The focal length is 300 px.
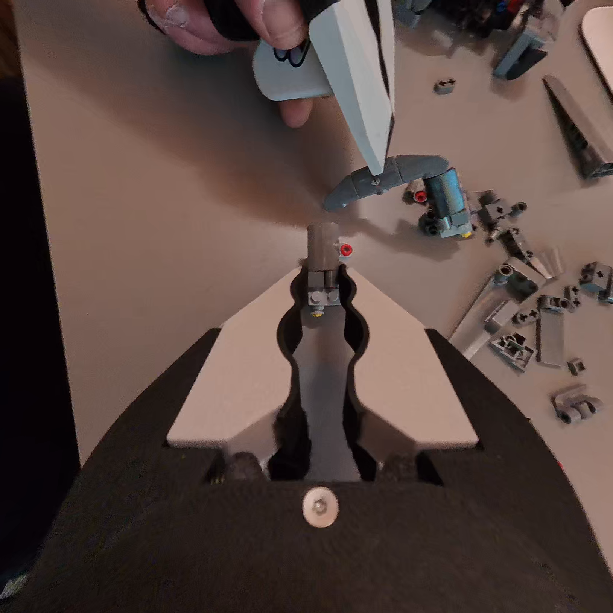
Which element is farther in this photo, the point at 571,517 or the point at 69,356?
the point at 69,356

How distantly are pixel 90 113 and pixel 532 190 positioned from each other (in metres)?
0.27

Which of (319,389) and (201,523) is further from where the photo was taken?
(319,389)

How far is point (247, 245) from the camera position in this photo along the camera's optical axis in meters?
0.17

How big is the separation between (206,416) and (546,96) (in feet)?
0.99

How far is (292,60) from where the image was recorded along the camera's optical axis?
0.13 m

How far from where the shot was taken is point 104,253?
0.16 metres

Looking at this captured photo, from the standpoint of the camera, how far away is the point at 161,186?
16.7 centimetres

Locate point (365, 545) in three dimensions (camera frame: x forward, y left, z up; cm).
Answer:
(4.6, -0.9, -3.5)

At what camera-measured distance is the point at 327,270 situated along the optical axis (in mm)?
146

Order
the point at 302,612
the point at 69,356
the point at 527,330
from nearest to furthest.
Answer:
the point at 302,612, the point at 69,356, the point at 527,330

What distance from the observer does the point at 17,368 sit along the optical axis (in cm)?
16.5

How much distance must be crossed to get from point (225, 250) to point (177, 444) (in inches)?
4.57

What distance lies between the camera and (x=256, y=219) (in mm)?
169

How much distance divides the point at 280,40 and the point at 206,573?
15.9 cm

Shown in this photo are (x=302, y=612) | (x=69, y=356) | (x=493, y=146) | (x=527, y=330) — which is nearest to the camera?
(x=302, y=612)

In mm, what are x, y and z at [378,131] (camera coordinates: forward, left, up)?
(131, -33, 79)

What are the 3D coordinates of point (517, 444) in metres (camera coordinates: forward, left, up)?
(0.061, -0.044, -0.028)

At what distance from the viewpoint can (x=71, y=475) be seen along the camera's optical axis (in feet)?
0.70

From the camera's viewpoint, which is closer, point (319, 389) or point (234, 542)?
point (234, 542)

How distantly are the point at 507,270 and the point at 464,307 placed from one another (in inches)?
1.27

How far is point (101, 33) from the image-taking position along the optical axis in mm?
180

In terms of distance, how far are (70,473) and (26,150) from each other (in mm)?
227
